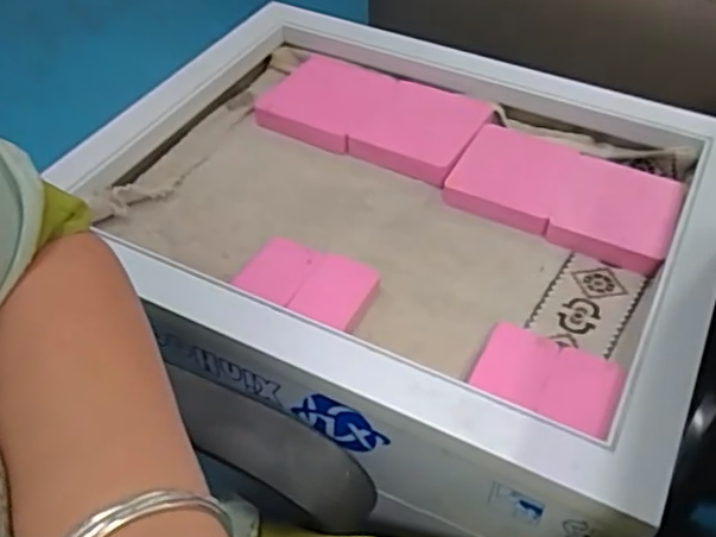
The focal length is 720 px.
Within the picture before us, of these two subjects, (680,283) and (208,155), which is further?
(208,155)

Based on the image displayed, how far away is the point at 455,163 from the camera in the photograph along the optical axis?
623 mm

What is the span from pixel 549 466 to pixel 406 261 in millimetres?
215

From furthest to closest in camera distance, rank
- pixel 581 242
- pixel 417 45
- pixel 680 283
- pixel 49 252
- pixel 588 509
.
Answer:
pixel 417 45 → pixel 581 242 → pixel 680 283 → pixel 588 509 → pixel 49 252

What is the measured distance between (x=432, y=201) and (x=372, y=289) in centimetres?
12.9

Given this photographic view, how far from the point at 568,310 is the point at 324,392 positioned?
20.2 centimetres

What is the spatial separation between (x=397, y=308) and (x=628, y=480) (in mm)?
210

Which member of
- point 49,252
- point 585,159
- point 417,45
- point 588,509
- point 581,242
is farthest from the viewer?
point 417,45

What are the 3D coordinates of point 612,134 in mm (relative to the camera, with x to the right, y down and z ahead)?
(233, -122, 652)

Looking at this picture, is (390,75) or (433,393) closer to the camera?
(433,393)

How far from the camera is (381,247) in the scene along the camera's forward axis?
58.1cm

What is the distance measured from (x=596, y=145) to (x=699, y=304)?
21.9cm

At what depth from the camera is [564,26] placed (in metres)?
0.840

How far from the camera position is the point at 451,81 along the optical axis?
699mm

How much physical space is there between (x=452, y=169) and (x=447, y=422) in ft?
0.870

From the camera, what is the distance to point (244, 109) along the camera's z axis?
71.2 centimetres

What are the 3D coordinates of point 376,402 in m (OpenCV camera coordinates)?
(0.012, 0.081, 0.435)

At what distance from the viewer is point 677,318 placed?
1.590ft

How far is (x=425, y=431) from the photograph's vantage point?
42.8 centimetres

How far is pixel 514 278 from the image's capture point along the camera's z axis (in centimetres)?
56.0

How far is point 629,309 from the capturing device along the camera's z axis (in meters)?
0.541

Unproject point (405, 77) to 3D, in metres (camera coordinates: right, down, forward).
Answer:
(0.048, -0.192, 0.720)
